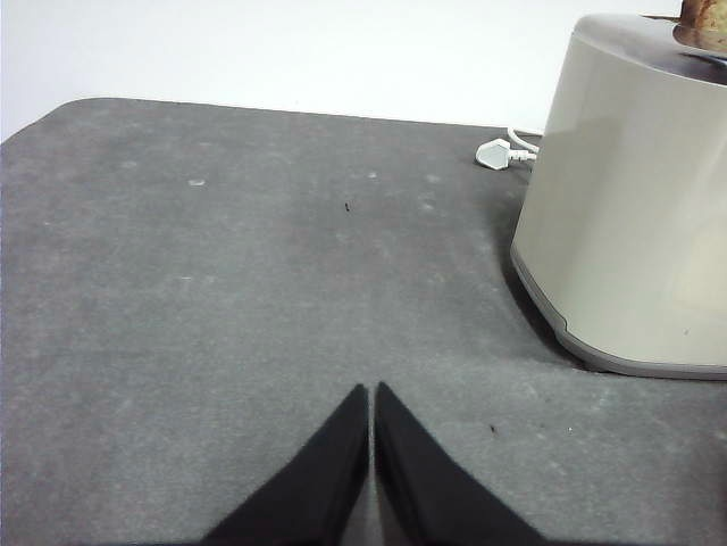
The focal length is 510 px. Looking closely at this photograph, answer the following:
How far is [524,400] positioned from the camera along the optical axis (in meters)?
0.29

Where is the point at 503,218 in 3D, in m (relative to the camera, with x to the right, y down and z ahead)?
(0.124, -0.052, 0.488)

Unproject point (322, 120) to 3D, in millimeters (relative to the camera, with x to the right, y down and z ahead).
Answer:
(-67, -204, 687)

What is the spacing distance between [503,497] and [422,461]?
0.582 feet

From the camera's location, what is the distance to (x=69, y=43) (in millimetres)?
633

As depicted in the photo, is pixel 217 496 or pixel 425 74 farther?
pixel 425 74

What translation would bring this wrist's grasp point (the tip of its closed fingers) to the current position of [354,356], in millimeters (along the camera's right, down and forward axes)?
(-11, 20, 186)

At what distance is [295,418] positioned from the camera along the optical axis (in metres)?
0.27

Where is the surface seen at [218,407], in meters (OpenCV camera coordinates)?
(-0.079, 0.069, 0.267)

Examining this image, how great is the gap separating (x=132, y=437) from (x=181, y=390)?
1.34 inches

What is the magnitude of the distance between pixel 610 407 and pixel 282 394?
0.18 meters

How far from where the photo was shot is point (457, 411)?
0.28 m

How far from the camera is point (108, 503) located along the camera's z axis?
0.720 ft

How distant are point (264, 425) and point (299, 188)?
0.948ft

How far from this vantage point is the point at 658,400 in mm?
302

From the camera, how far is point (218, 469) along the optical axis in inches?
9.35

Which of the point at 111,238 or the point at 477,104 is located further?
the point at 477,104

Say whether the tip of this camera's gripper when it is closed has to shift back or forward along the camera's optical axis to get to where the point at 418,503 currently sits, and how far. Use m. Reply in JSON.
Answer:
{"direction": "back", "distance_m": 0.048}

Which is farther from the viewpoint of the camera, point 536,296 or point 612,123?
point 536,296

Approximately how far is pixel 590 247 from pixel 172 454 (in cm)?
23.8

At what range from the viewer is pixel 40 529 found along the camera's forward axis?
0.677 ft

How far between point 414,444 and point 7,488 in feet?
0.70

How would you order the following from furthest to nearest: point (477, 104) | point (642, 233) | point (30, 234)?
1. point (477, 104)
2. point (30, 234)
3. point (642, 233)

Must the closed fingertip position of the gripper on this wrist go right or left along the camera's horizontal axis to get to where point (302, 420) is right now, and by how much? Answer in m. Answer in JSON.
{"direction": "left", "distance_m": 0.037}

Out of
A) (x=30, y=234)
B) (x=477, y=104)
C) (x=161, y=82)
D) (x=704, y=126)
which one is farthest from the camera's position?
(x=477, y=104)

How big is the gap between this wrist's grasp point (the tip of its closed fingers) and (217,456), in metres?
0.15

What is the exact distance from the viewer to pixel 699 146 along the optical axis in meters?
0.23
